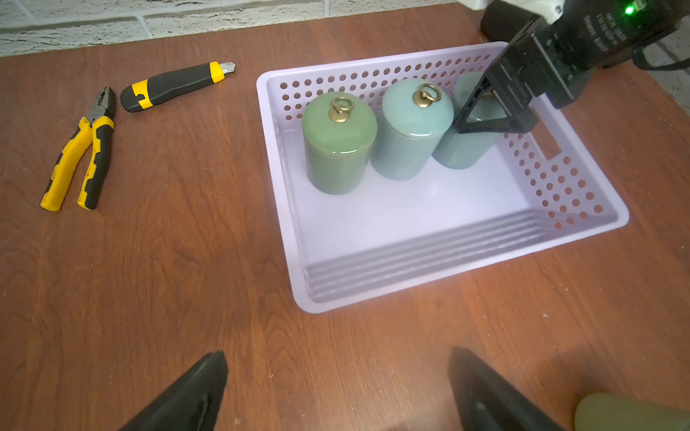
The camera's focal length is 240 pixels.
Query: Taking the grey-green tea canister near x=339, y=121 as reference, does the green canister near x=458, y=151 lie to the right or left of it in the picture?
Result: Right.
Query: Seen in this image, does the basket near x=427, y=228 lie left or right of the gripper?
Result: Right.
Query: With the basket near x=427, y=228 as the fixed target, is the green canister near x=458, y=151 moved down or up in the image?
Result: Down.
Query: robot gripper, reach the grey-green tea canister near x=339, y=121: which vertical image direction?
Result: Up.
